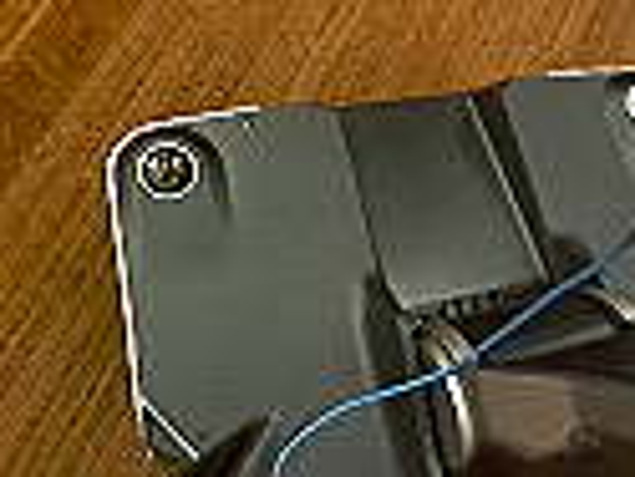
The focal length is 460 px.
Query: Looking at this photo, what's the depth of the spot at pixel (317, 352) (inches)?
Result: 16.1 inches
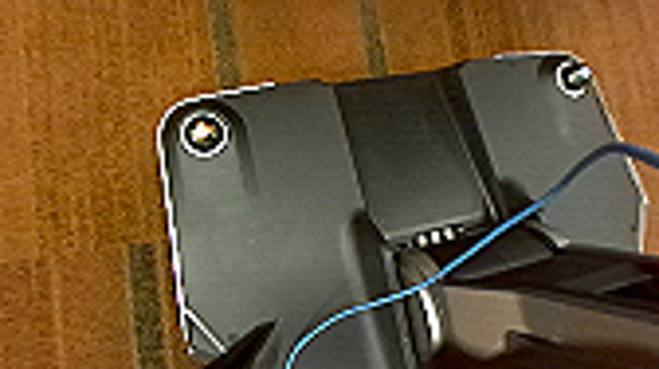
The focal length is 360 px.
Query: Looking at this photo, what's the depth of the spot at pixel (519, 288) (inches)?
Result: 11.1 inches
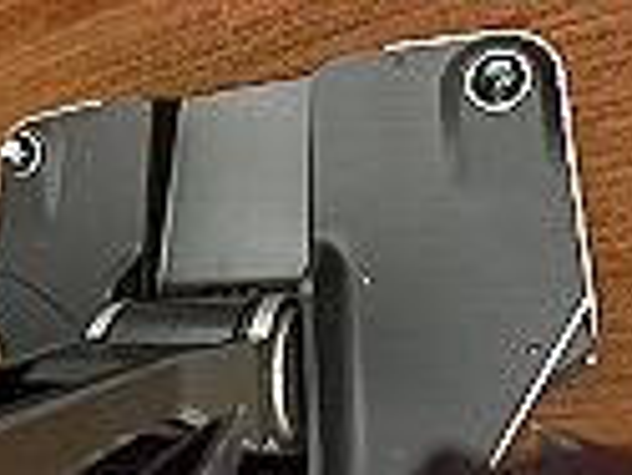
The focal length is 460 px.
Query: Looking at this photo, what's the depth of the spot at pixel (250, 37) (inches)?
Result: 25.6 inches
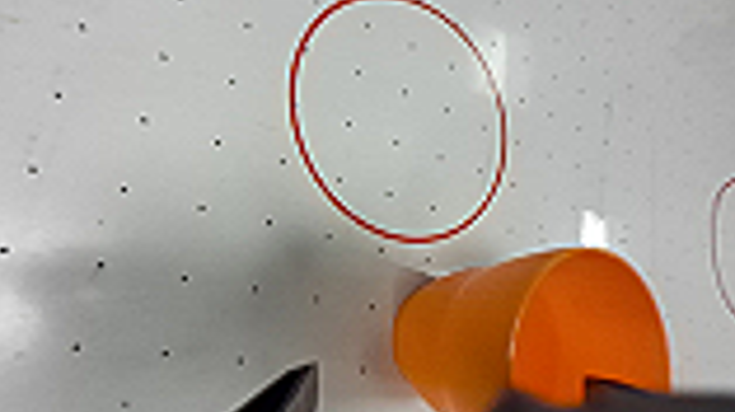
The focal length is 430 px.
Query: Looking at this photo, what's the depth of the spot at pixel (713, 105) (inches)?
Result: 13.8 inches
